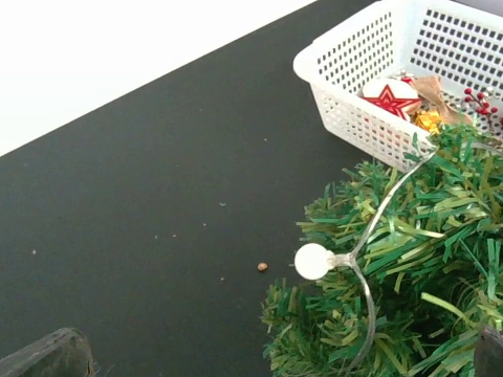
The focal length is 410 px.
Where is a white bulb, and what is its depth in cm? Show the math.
Position in the image: (314, 264)
Edges: (294, 261), (332, 261)
Apparent size = 332 - 294 = 38 px
Real size ≈ 1.7 cm
Depth = focal length × real size / apparent size = 410 × 1.7 / 38 = 18.3 cm
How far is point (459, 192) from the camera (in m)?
0.157
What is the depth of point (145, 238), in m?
0.464
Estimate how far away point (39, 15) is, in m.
0.491
